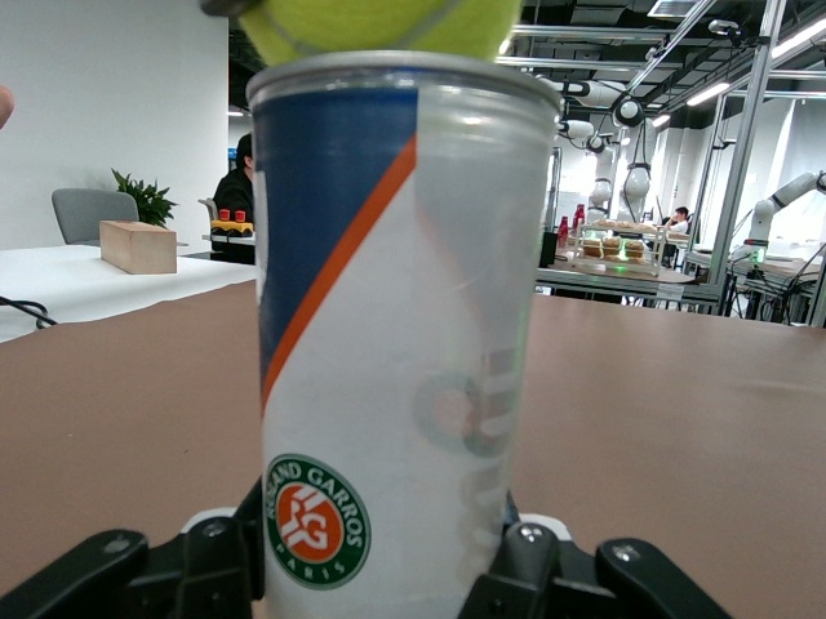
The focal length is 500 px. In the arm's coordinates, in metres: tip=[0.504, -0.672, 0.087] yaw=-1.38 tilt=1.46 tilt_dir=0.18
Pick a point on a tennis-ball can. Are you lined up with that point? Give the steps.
Tennis-ball can: pixel (400, 186)
Where the gripper would land, going straight down: below the picture
Gap right in the picture ≈ -0.001 m
Gap up in the picture ≈ -0.061 m, after correcting for the viewing angle (in raw pixels, the point is above the landing spot)
Picture right, in the arm's axes = (cos(yaw), sin(yaw)) = (cos(-1.38), sin(-1.38)) = (0.190, -0.982)
Picture up, in the arm's axes = (-sin(yaw), cos(yaw)) = (0.982, 0.190)
Move = gap right * picture right + gap up * picture up = -0.001 * (0.190, -0.982) + (-0.061) * (0.982, 0.190) = (-0.060, -0.011) m
Goal = tip + move = (0.504, -0.672) + (-0.060, -0.011) = (0.444, -0.683) m
Length of the move = sqrt((-0.060)^2 + (-0.011)^2) = 0.061 m
Lined up (within 0.02 m)? 0.061 >= 0.02, so no
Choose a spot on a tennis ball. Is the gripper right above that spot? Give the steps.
Tennis ball: pixel (288, 31)
Where the gripper would land, going straight down: below the picture
Gap right in the picture ≈ -0.024 m
Gap up in the picture ≈ -0.049 m, after correcting for the viewing angle (in raw pixels, the point is above the landing spot)
Picture right, in the arm's axes = (cos(yaw), sin(yaw)) = (cos(-1.38), sin(-1.38)) = (0.190, -0.982)
Picture up, in the arm's axes = (-sin(yaw), cos(yaw)) = (0.982, 0.190)
Move = gap right * picture right + gap up * picture up = -0.024 * (0.190, -0.982) + (-0.049) * (0.982, 0.190) = (-0.053, 0.014) m
Goal = tip + move = (0.504, -0.672) + (-0.053, 0.014) = (0.451, -0.658) m
Length of the move = sqrt((-0.053)^2 + 0.014^2) = 0.055 m
Lined up (within 0.02 m)? 0.055 >= 0.02, so no
